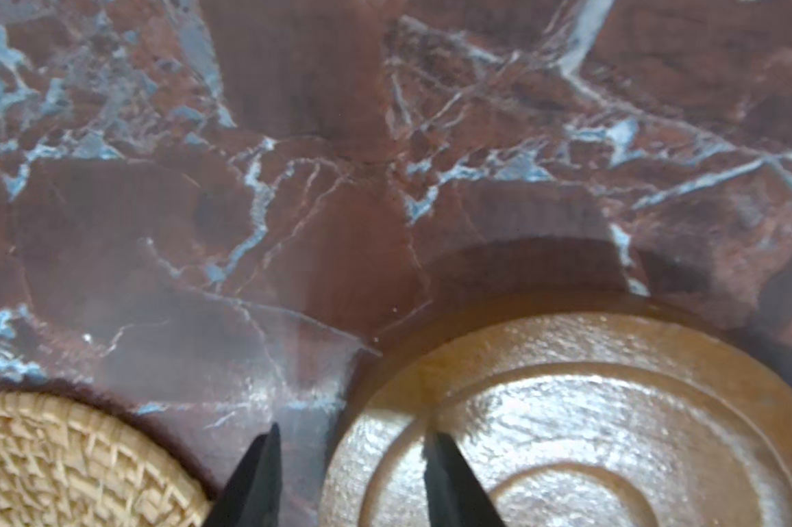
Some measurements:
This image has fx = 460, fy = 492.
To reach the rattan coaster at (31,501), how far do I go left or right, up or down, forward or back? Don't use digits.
Left three inches; down one inch; forward one inch.

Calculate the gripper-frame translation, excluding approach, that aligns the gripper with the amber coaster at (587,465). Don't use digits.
Right two inches; down zero inches.

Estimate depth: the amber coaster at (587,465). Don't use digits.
Four inches.

